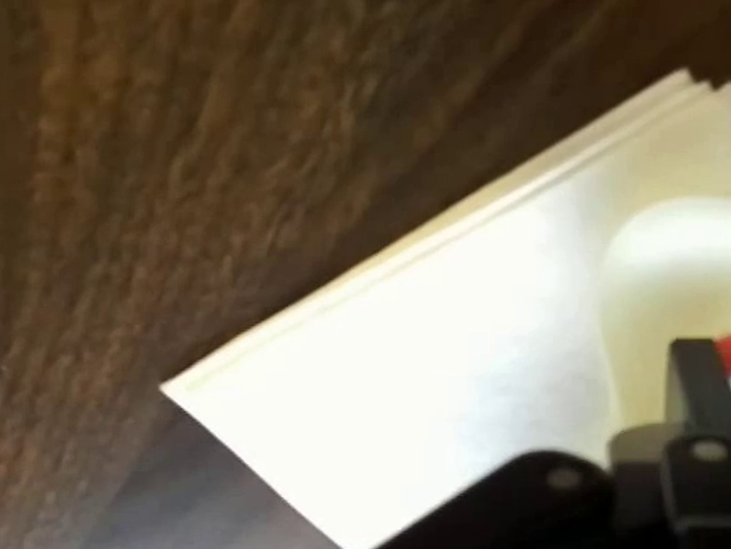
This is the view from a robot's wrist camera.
1. distance from camera to the folded white napkin near column 464, row 353?
Options: 20 cm | 32 cm | 12 cm
20 cm
2. distance from camera to the white spoon near column 692, row 262?
Options: 18 cm | 4 cm | 11 cm | 7 cm
18 cm
3. distance from camera to the spot at column 371, row 342?
Options: 20 cm | 32 cm
20 cm
4. distance from camera to the spot at column 415, row 67?
Options: 16 cm | 33 cm
16 cm
5. distance from camera to the spot at column 61, row 392?
Options: 38 cm | 12 cm | 22 cm
22 cm
